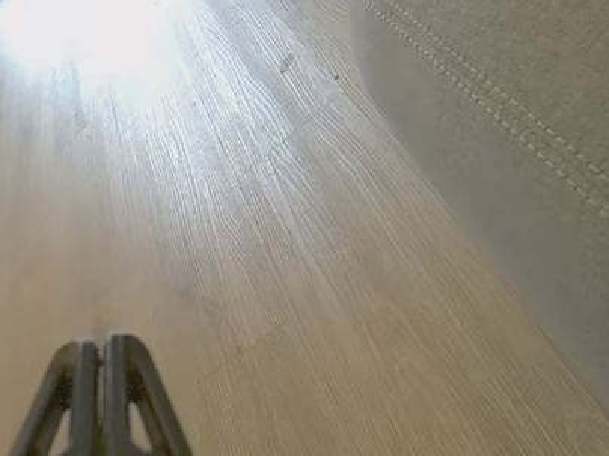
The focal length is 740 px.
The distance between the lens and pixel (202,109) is 1.238 meters.
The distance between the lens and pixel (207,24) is 1.436 meters.
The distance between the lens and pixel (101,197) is 1.285 meters.
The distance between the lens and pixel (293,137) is 1.029 meters.
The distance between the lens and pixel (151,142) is 1.282 meters.
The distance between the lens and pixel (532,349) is 0.642 meters.
